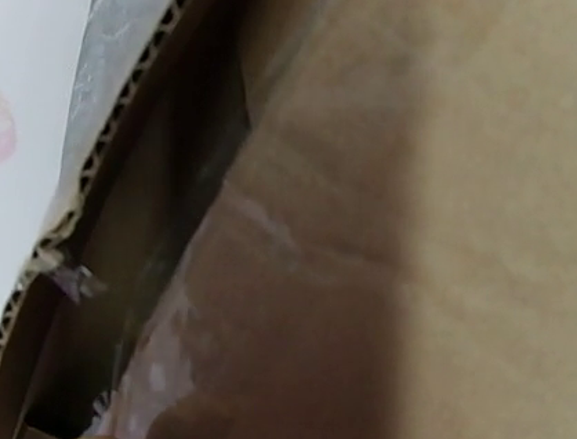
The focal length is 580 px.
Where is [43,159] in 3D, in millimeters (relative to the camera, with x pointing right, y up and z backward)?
(-226, 51, -491)

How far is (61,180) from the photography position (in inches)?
19.73

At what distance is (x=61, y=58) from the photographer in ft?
1.663

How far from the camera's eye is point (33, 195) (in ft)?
1.580

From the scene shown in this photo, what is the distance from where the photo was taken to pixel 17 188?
0.469 m

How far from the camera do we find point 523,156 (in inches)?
2.82

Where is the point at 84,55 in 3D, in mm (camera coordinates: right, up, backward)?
(-199, 151, -513)

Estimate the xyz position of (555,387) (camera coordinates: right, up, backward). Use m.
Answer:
(0.035, -0.023, -0.069)

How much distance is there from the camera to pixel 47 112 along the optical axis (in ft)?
1.624

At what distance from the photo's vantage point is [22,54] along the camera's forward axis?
0.474 meters

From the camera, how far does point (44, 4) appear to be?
492 millimetres

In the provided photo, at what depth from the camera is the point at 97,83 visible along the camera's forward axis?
1.595ft
